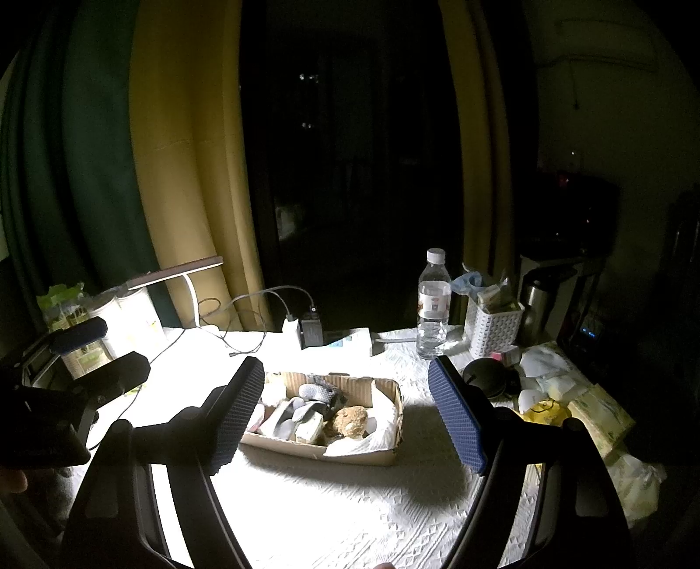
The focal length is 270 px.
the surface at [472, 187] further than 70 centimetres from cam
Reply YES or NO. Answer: YES
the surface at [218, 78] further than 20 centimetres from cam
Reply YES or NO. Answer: YES
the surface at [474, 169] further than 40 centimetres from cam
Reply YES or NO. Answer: YES
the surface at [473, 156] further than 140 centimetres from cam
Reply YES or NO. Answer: NO
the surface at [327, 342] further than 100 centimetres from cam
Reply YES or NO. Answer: NO
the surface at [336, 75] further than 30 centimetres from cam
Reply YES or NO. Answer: YES
